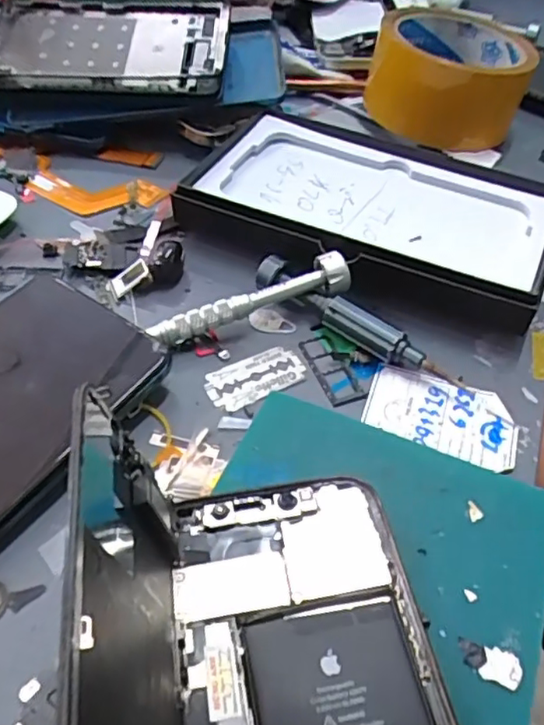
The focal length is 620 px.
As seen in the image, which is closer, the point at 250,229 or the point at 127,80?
the point at 250,229

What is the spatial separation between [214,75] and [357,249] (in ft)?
0.511

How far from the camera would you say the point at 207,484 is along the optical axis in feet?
0.726

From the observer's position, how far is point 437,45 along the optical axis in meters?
0.411

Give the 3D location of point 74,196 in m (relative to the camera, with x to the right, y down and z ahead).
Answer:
(-0.107, -0.090, 0.335)

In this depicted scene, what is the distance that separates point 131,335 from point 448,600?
0.486 ft

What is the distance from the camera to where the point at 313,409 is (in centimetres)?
22.5

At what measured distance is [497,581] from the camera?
0.610 feet

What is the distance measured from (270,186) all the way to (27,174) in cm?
13.8

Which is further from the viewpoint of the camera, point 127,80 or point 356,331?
point 127,80

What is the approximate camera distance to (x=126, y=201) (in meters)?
0.332

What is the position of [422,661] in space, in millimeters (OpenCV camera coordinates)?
(40, 80, 164)

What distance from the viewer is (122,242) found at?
30.6 centimetres

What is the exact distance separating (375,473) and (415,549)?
0.029 metres

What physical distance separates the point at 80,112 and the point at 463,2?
37.1 cm

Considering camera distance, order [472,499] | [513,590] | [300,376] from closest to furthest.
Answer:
[513,590], [472,499], [300,376]

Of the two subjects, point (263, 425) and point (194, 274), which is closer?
point (263, 425)

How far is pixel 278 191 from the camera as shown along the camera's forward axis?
0.317 m

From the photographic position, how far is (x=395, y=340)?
0.838ft

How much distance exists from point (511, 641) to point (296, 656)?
0.062m

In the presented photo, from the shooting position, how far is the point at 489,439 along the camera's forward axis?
0.243 m

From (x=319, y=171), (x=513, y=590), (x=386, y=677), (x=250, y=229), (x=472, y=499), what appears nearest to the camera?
(x=386, y=677)

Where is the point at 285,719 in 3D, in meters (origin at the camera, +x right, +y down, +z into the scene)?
(0.003, 0.089, 0.154)
